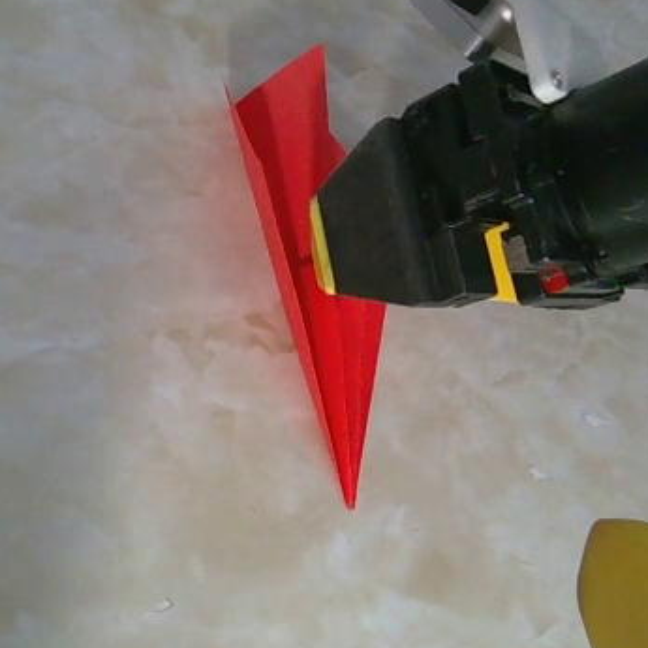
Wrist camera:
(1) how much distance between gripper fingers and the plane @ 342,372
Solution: ~8.1 in
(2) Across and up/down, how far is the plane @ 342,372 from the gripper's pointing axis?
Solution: right by 1.3 in and down by 3.6 in
